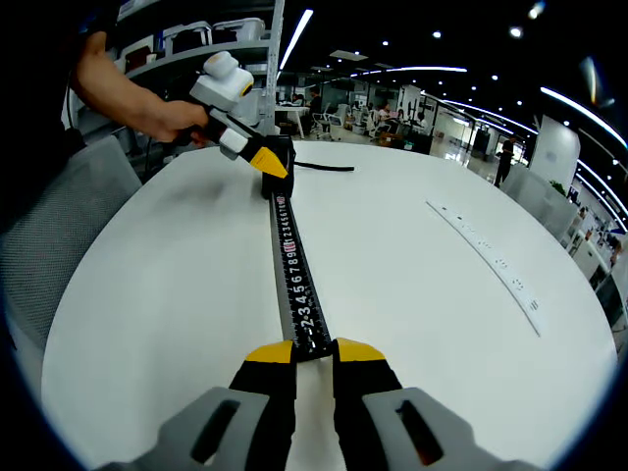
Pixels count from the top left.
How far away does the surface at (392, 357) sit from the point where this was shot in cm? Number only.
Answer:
12.7
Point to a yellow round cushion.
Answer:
not visible
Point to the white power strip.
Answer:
(486, 250)
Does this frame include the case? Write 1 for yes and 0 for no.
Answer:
1
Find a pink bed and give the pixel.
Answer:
not in frame
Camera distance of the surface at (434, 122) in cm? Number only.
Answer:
443.8
